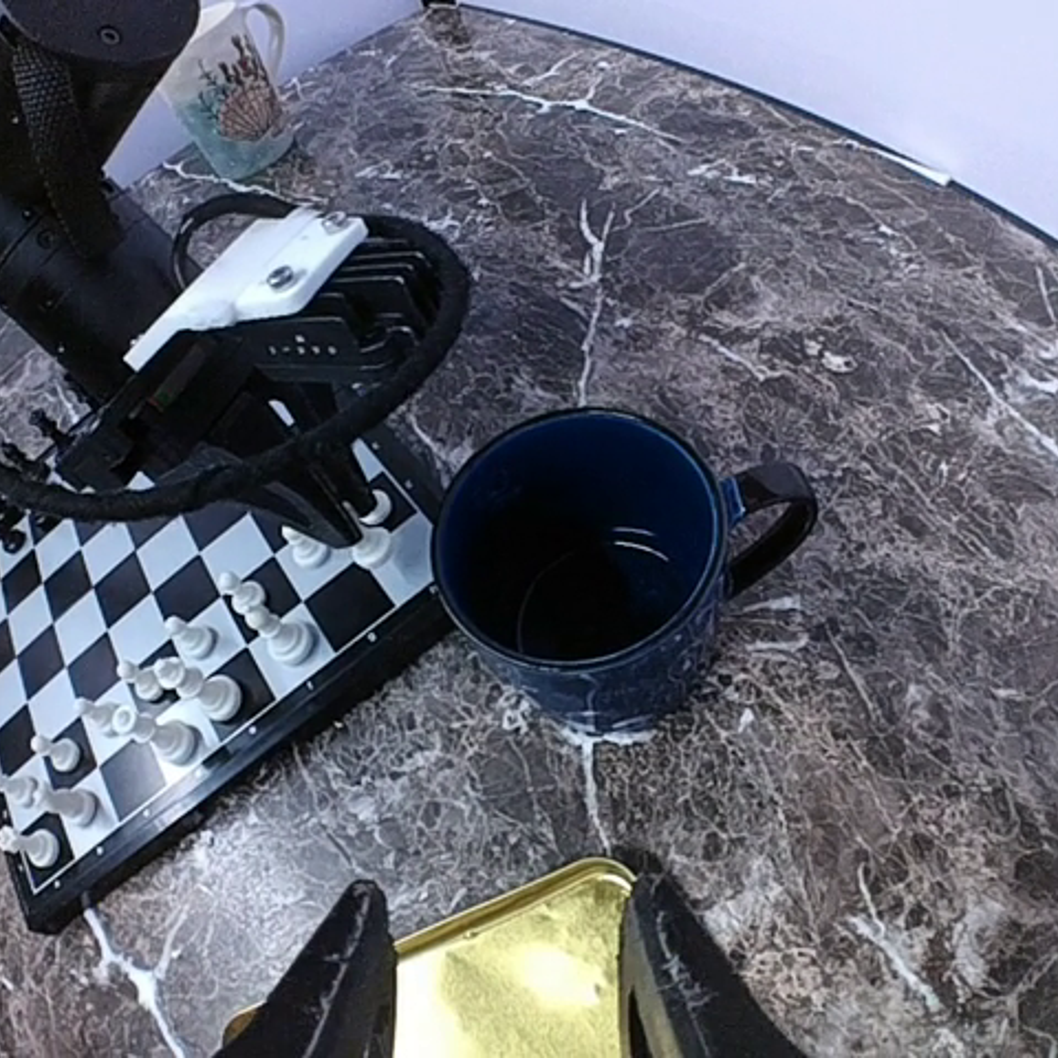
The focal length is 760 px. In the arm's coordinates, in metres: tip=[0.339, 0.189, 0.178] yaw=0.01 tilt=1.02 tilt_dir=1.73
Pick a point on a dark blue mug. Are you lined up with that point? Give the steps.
Dark blue mug: at (585, 567)
Where the gripper would land if lowered straight down: (621, 933)
Gap right in the picture ≈ -0.006 m
Gap up in the picture ≈ 0.141 m
Picture right, in the arm's axes = (cos(yaw), sin(yaw)) = (cos(0.01), sin(0.01)) = (1.000, 0.010)
Picture up, in the arm's axes = (-sin(yaw), cos(yaw)) = (-0.010, 1.000)
Move = gap right × picture right + gap up × picture up = -0.006 × (1.000, 0.010) + 0.141 × (-0.010, 1.000) = (-0.007, 0.141) m
New position = tip + move = (0.339, 0.189) + (-0.007, 0.141) = (0.332, 0.330) m
Distance to move = √((-0.007)² + 0.141²) = 0.141 m
Lined up (within 0.02 m)? 0.141 ≥ 0.02, so no
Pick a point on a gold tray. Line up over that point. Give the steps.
Gold tray: at (512, 979)
Where the gripper would land if lowered straight down: (621, 933)
Gap right in the picture ≈ -0.038 m
Gap up in the picture ≈ -0.016 m
Picture right, in the arm's axes = (cos(yaw), sin(yaw)) = (cos(0.01), sin(0.01)) = (1.000, 0.010)
Picture up, in the arm's axes = (-sin(yaw), cos(yaw)) = (-0.010, 1.000)
Move = gap right × picture right + gap up × picture up = -0.038 × (1.000, 0.010) + (-0.016) × (-0.010, 1.000) = (-0.038, -0.016) m
New position = tip + move = (0.339, 0.189) + (-0.038, -0.016) = (0.301, 0.173) m
Distance to move = √((-0.038)² + (-0.016)²) = 0.041 m
Lined up before the move (within 0.02 m)? 0.041 ≥ 0.02, so no
